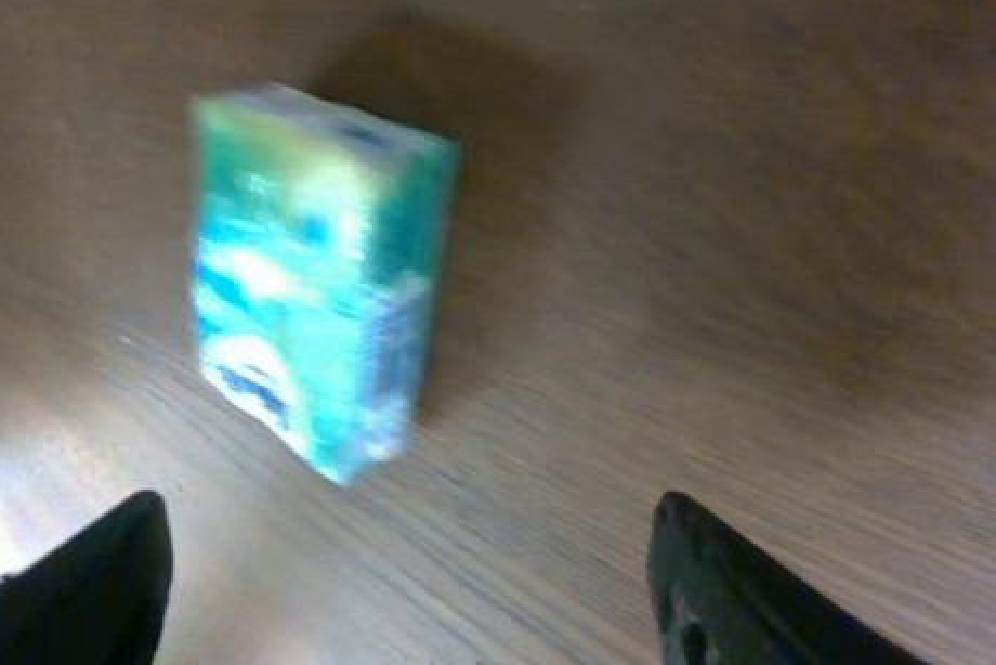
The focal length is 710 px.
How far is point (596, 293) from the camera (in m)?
0.125
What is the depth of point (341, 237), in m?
0.123
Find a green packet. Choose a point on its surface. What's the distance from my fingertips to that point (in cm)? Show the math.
Where the fingertips would meet: at (399, 530), depth ~ 9.5 cm
Green packet: at (328, 180), depth ~ 12.2 cm
Ahead = object depth - fingertip depth = 12.2 - 9.5 = 2.7 cm
Right of the fingertips ~ -1.2 cm
Down from the fingertips ~ -5.1 cm
Distance = sqrt(ahead**2 + right**2 + down**2) = sqrt(2.7**2 + (-1.2)**2 + (-5.1)**2) = 5.9 cm
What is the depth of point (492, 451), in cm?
15.4
